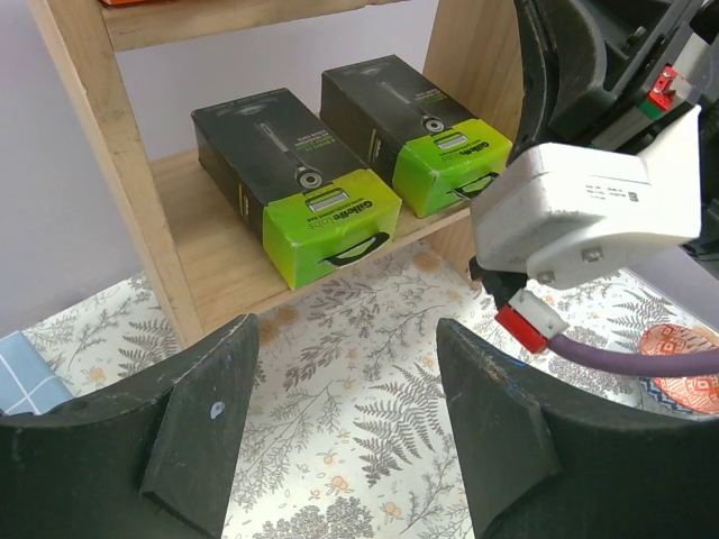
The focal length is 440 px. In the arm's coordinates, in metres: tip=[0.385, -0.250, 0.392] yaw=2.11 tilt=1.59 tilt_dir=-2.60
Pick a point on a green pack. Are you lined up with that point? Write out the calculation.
Green pack: at (320, 212)
Going straight down, the gripper lands at: (308, 536)
Error right in the image ~ -0.012 m (measured parallel to the ground, though from here the point appears right of the landing spot)
Error up in the image ~ 0.165 m
Image right, in the arm's axes = (cos(yaw), sin(yaw)) = (cos(2.11), sin(2.11)) = (-0.513, 0.858)
Image up, in the arm's axes = (-sin(yaw), cos(yaw)) = (-0.858, -0.513)
Move = error right * image right + error up * image up = -0.012 * (-0.513, 0.858) + 0.165 * (-0.858, -0.513) = (-0.135, -0.095) m
Goal = tip + move = (0.385, -0.250) + (-0.135, -0.095) = (0.250, -0.345) m
Distance to move = sqrt((-0.135)**2 + (-0.095)**2) = 0.165 m
Lined up (within 0.02 m)? 0.165 >= 0.02, so no
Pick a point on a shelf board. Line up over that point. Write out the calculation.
Shelf board: at (233, 280)
Going straight down, the gripper lands at: (308, 536)
Error right in the image ~ -0.076 m
Error up in the image ~ 0.136 m
Image right, in the arm's axes = (cos(yaw), sin(yaw)) = (cos(2.11), sin(2.11)) = (-0.513, 0.858)
Image up, in the arm's axes = (-sin(yaw), cos(yaw)) = (-0.858, -0.513)
Move = error right * image right + error up * image up = -0.076 * (-0.513, 0.858) + 0.136 * (-0.858, -0.513) = (-0.078, -0.135) m
Goal = tip + move = (0.385, -0.250) + (-0.078, -0.135) = (0.307, -0.385) m
Distance to move = sqrt((-0.078)**2 + (-0.135)**2) = 0.156 m
Lined up before moving (within 0.02 m)? 0.156 >= 0.02, so no
